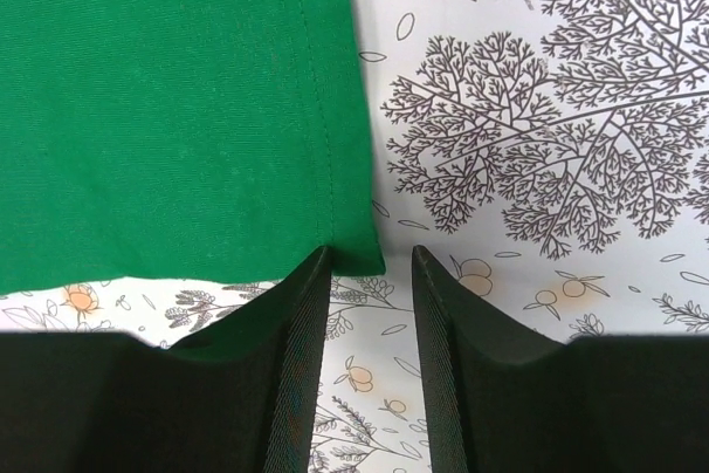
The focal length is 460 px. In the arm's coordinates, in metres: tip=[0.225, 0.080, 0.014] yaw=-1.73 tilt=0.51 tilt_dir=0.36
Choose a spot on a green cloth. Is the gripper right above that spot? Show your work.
Green cloth: pixel (185, 124)
Going straight down, the gripper lands at: (371, 254)
Offset right in the image ≈ -0.064 m
Offset up in the image ≈ 0.038 m
Image right, in the arm's axes = (cos(yaw), sin(yaw)) = (cos(-1.73), sin(-1.73)) = (-0.159, -0.987)
Image up, in the arm's axes = (-sin(yaw), cos(yaw)) = (0.987, -0.159)
Move = offset right × image right + offset up × image up = -0.064 × (-0.159, -0.987) + 0.038 × (0.987, -0.159) = (0.048, 0.057) m
Target = tip + move = (0.225, 0.080) + (0.048, 0.057) = (0.273, 0.137) m
Distance to move = √(0.048² + 0.057²) = 0.075 m
Lined up (within 0.02 m)? 0.075 ≥ 0.02, so no
